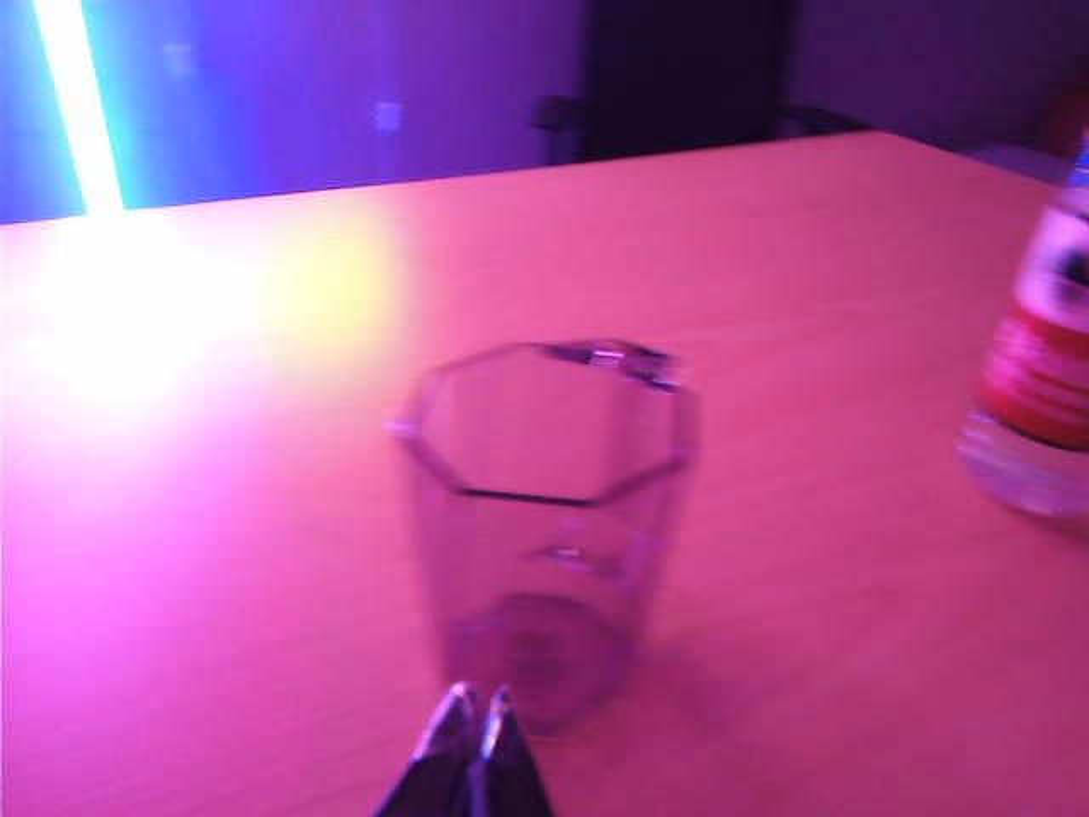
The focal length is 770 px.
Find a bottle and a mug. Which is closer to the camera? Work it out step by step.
Bottle: at (1038, 377), depth ≈ 31.8 cm
Mug: at (545, 530), depth ≈ 18.8 cm
Depths: 18.8 < 31.8
Closer to the camera: mug
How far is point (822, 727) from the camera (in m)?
0.250
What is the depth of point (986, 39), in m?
2.119
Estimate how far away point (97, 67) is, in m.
1.491
